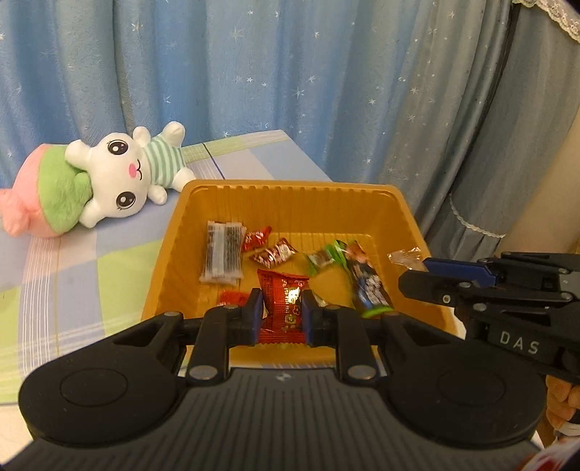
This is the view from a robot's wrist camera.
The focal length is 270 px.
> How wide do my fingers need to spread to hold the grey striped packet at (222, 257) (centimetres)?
About 4.1 centimetres
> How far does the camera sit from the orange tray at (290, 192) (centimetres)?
About 32.5 centimetres
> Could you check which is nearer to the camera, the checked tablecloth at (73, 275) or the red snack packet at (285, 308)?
The red snack packet
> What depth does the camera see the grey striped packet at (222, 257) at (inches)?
About 11.6 inches
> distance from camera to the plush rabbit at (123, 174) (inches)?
About 12.4 inches
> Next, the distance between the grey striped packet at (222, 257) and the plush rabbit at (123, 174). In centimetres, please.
About 18.2 centimetres
